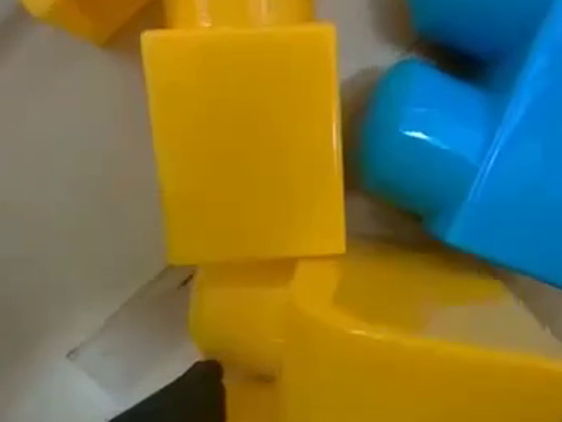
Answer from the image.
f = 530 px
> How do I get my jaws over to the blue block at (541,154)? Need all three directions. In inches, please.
1.2 right, 1.8 up, 0.1 back
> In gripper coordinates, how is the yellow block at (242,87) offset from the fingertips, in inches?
0.8 left, 2.2 up, 0.3 back
